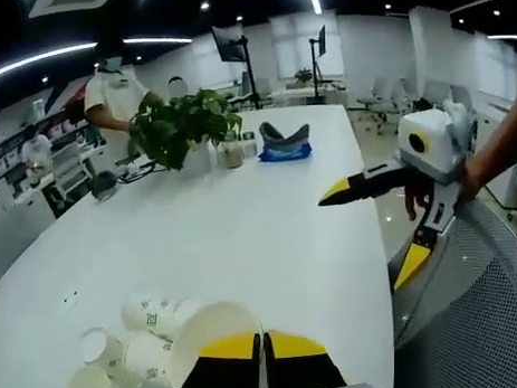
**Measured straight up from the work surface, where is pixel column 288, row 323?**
About 0.000 meters.

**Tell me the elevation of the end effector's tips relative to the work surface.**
About 0.179 meters.

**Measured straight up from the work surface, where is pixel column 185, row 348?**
About 0.161 meters.

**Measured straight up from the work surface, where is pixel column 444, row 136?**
About 0.232 meters.

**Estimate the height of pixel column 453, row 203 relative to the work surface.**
About 0.167 meters.

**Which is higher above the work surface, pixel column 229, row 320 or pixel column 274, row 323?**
Pixel column 229, row 320.

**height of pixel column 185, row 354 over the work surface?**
About 0.160 meters.

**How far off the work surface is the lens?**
About 0.290 meters.

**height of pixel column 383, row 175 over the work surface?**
About 0.161 meters.

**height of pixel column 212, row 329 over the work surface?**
About 0.163 meters.

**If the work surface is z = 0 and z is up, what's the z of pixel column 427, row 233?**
About 0.146 meters.

